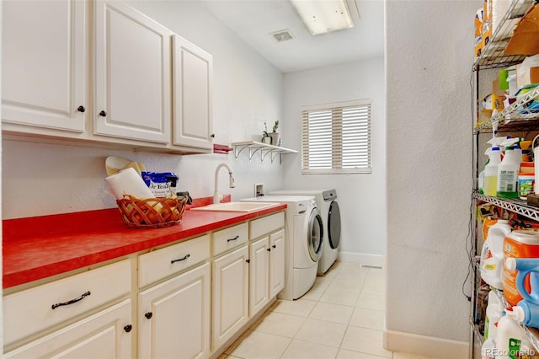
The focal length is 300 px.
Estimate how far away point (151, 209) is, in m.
1.502
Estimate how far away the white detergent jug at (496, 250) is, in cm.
131.2
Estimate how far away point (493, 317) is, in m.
1.354
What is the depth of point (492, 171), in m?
1.372
